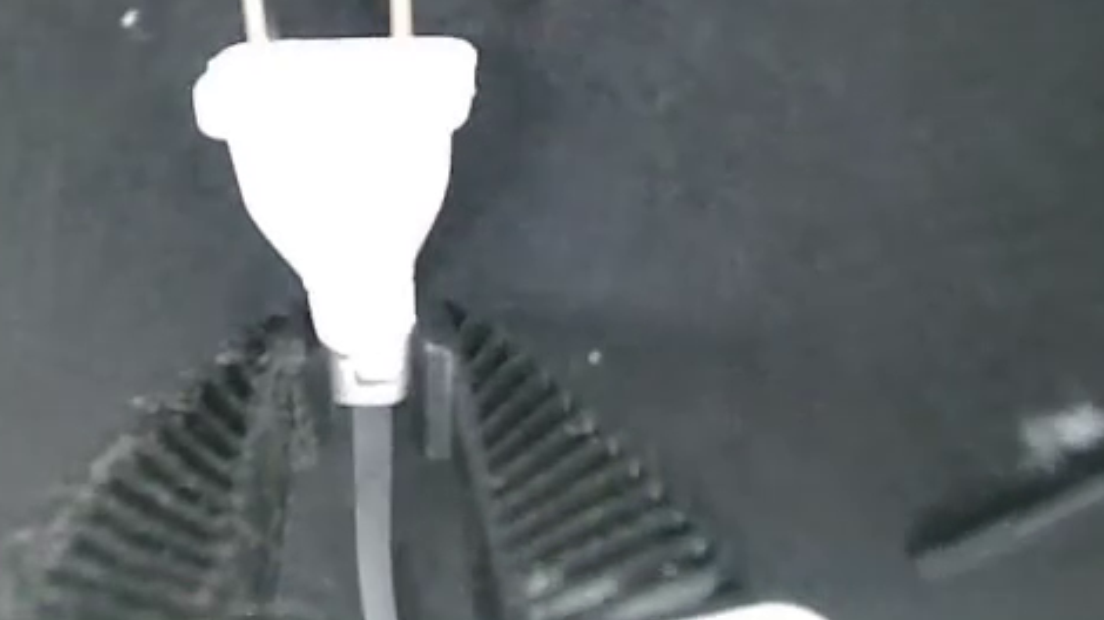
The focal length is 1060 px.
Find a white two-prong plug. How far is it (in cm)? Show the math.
Position in the image: (337, 125)
Endpoints: (197, 114), (449, 168)
Span in the image = √((449 − 197)² + (168 − 114)²) = 258 px
Physical span ≈ 2.7 cm
Depth = focal length × physical span ÷ span in the image = 1060 × 2.7 ÷ 258 = 11.1 cm
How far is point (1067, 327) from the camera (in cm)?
12.1
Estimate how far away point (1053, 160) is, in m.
0.111
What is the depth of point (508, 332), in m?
0.126
